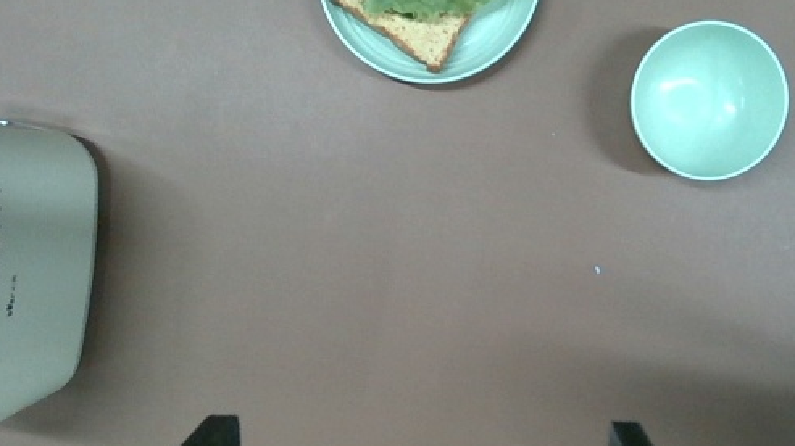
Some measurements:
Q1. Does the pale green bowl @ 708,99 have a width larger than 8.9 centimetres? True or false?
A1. True

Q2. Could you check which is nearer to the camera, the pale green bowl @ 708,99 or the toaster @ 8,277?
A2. The toaster

